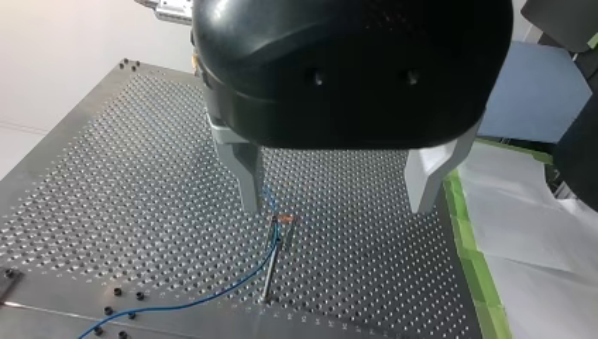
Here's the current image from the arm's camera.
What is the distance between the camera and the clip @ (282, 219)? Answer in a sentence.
It's about 70.8 cm away.
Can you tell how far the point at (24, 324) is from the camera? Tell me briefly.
Approximately 52.4 cm.
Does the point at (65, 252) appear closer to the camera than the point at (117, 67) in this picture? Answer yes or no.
yes
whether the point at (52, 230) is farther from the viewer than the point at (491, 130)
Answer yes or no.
no
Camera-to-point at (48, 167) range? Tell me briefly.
About 74.1 cm.
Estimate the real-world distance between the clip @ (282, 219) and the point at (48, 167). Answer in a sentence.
My estimate is 41.5 cm.
